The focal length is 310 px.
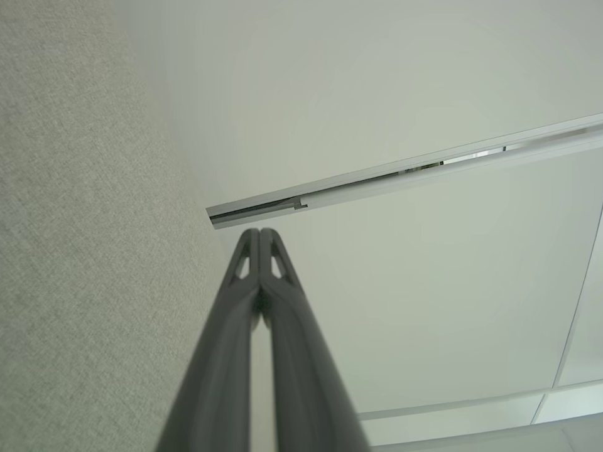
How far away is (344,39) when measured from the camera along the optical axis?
60.6 cm

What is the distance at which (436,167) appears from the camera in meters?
0.77

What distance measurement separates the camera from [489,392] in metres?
1.24

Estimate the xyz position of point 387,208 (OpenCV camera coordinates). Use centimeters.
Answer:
(21.9, -4.7, 82.1)

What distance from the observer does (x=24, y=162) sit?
5.89 inches

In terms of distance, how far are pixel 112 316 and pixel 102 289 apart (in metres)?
0.02

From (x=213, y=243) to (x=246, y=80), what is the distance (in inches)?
16.07

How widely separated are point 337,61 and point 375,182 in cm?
29.7

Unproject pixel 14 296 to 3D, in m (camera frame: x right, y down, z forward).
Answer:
(-0.141, 0.035, 0.134)

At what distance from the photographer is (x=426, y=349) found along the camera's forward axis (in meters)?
1.11

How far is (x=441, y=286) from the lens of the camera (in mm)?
960

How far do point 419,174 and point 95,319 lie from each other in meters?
0.75

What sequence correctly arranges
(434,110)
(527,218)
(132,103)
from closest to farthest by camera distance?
1. (132,103)
2. (434,110)
3. (527,218)

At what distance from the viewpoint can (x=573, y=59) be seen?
2.119ft

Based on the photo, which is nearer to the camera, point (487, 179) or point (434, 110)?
point (434, 110)

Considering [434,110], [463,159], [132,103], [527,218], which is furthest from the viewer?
[527,218]

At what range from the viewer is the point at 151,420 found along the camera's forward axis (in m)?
0.22

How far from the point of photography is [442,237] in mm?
870

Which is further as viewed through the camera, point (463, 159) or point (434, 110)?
point (463, 159)

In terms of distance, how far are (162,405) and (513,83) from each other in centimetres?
82.5

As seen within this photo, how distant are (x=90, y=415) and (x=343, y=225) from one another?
2.379ft

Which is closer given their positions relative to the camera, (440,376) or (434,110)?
(434,110)

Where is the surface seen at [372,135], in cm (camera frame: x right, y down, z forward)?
(15.9, -20.5, 71.2)
